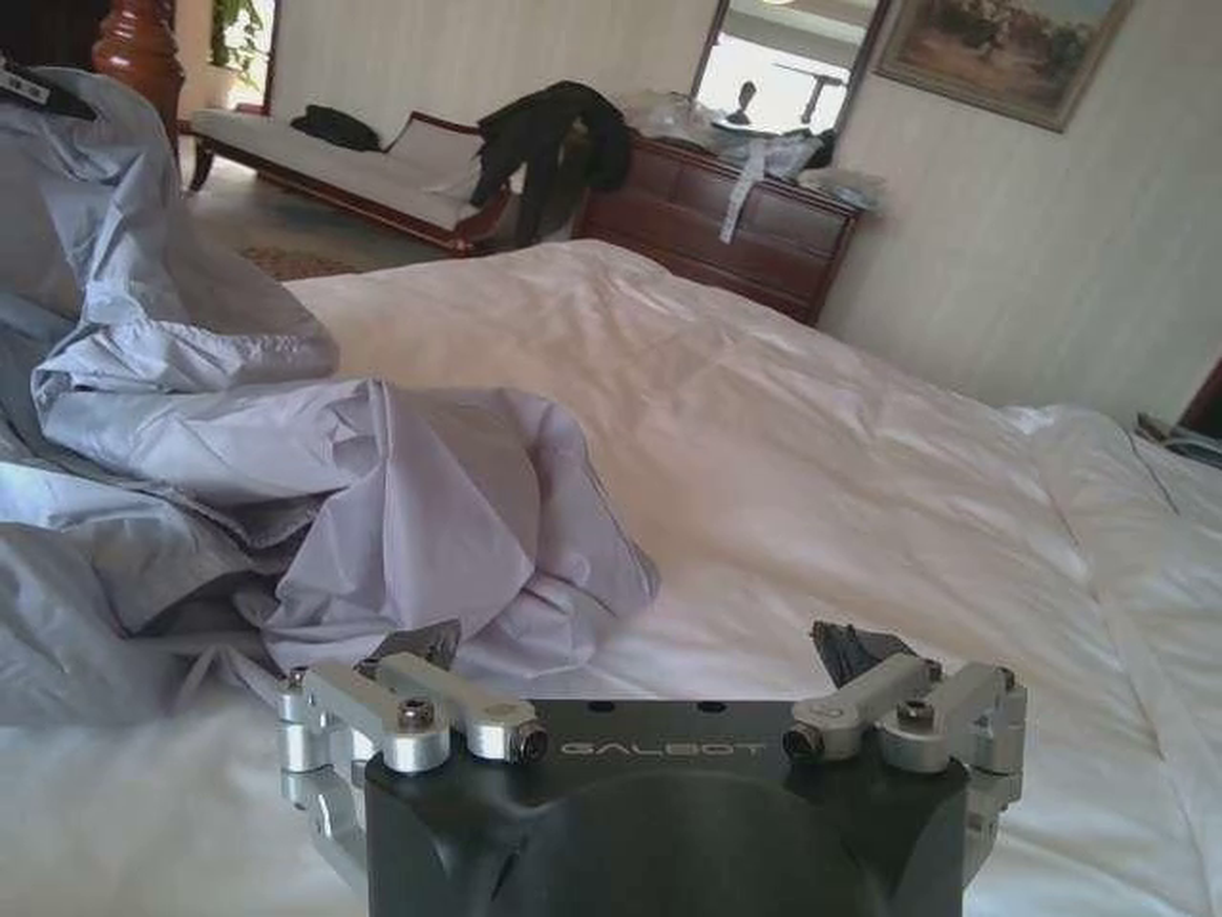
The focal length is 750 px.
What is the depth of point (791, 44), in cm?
324.7
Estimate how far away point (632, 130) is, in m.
3.184
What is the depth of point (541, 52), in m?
3.678
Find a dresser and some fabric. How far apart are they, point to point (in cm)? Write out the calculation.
Dresser: at (783, 256), depth ≈ 310.7 cm
Fabric: at (524, 134), depth ≈ 298.9 cm
Offset across the image ≈ 116.4 cm
Depth offset = 310.7 − 298.9 = 11.8 cm
Distance = √(offset across the image² + depth offset²) = √(116.4² + 11.8²) = 117.0 cm
